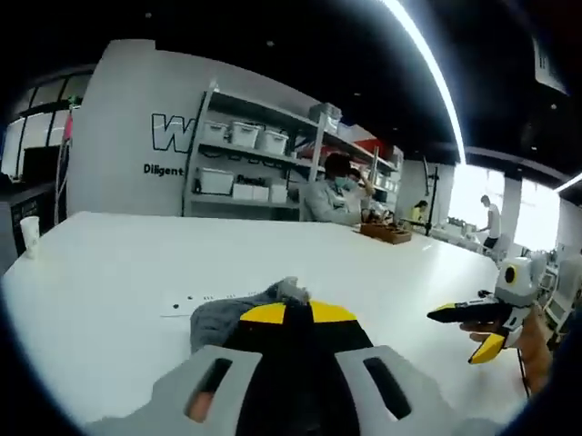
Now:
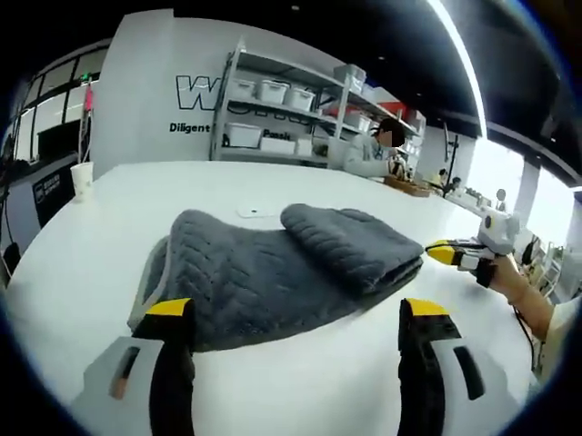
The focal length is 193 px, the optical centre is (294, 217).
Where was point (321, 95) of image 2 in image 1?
[296, 137]
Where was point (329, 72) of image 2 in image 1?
[304, 112]
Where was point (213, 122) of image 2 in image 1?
[186, 165]
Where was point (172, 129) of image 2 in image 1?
[146, 170]
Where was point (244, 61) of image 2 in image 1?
[218, 101]
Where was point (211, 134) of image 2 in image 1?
[184, 179]
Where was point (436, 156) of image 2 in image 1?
[415, 190]
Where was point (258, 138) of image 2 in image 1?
[231, 184]
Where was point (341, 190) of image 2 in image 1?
[304, 255]
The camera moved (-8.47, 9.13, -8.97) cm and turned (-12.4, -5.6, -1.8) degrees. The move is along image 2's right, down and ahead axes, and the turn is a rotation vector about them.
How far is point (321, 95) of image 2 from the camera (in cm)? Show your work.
Same point in image 1: (296, 137)
Lens distortion: too large to triangulate
Estimated depth ≈ 264.1 cm
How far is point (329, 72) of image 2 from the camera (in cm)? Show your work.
Same point in image 1: (304, 112)
Lens distortion: too large to triangulate
Estimated depth ≈ 249.0 cm
